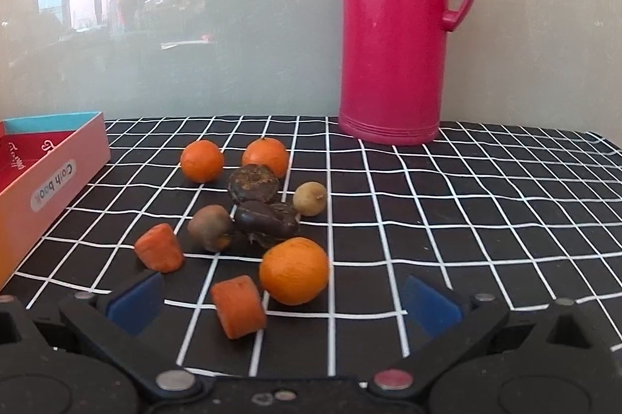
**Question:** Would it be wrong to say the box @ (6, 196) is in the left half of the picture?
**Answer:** no

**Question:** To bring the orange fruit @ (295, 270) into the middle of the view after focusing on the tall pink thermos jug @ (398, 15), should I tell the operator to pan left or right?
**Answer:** left

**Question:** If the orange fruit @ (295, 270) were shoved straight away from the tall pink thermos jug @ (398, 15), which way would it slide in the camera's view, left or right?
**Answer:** left

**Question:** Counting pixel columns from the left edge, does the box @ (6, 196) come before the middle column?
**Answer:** yes

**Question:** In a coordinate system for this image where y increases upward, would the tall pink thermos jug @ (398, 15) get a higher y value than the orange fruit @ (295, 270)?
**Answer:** yes

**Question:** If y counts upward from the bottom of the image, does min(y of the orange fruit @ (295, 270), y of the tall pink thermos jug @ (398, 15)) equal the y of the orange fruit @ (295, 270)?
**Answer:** yes

